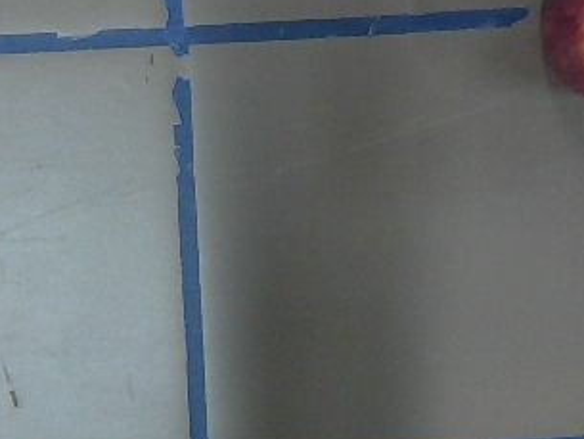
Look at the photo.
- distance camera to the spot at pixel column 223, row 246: 486 mm
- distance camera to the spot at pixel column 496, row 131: 490 mm
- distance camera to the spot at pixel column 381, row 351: 504 mm
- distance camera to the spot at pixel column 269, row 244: 488 mm
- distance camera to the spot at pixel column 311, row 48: 473 mm
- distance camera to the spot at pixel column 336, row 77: 477 mm
